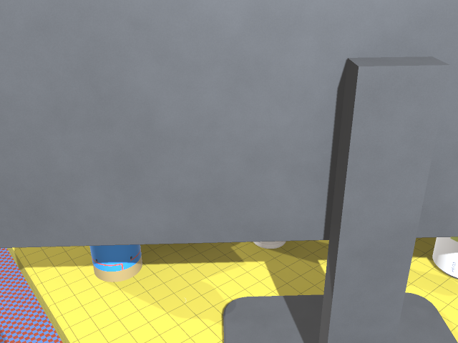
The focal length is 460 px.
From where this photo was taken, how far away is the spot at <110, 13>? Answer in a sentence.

The distance between the lens and the spot at <110, 13> is 28.0 cm.

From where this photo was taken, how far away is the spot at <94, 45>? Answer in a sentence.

The distance between the lens and the spot at <94, 45> is 28.8 cm.

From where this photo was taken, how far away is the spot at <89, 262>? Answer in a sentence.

The distance between the lens and the spot at <89, 262> is 56.3 cm.

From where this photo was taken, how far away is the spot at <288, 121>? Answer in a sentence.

The distance between the lens and the spot at <288, 121> is 31.4 cm.

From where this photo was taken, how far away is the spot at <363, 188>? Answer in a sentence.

The distance between the lens and the spot at <363, 188> is 30.8 cm.

